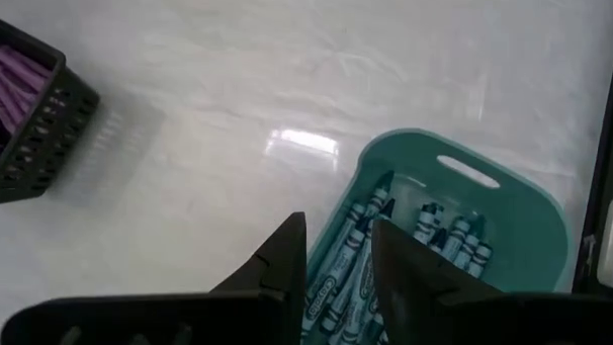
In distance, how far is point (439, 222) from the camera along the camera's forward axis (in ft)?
0.64

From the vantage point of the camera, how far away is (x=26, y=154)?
20.6 cm

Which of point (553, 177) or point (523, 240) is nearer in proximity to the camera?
point (523, 240)

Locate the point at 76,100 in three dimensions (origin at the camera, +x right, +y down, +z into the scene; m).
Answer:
(-0.156, -0.049, 0.222)

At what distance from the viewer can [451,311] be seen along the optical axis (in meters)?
0.05

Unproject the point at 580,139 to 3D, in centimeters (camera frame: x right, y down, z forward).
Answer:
(17.3, -2.1, 20.3)

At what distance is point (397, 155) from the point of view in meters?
0.18

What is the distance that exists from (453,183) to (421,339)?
0.14 meters

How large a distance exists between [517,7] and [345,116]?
140 millimetres

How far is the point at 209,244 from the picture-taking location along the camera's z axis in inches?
8.82

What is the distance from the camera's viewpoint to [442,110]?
218 mm

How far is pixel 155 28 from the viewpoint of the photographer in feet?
0.84

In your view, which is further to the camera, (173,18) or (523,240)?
(173,18)

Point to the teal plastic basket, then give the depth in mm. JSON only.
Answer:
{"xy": [519, 211], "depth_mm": 164}

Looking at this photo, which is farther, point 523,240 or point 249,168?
point 249,168

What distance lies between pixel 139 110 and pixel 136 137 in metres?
0.02

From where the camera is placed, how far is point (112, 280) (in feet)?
0.75

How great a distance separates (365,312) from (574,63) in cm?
21.0
